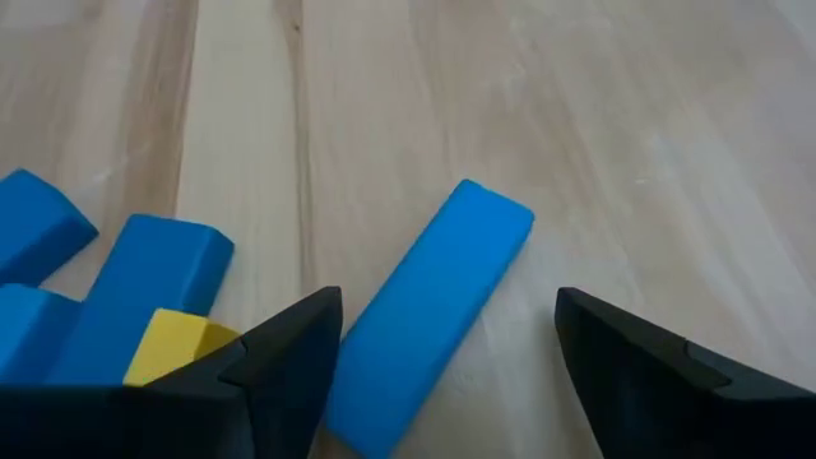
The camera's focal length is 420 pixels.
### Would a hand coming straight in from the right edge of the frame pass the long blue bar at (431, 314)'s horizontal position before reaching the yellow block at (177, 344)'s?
yes

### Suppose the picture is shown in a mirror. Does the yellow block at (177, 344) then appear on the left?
no

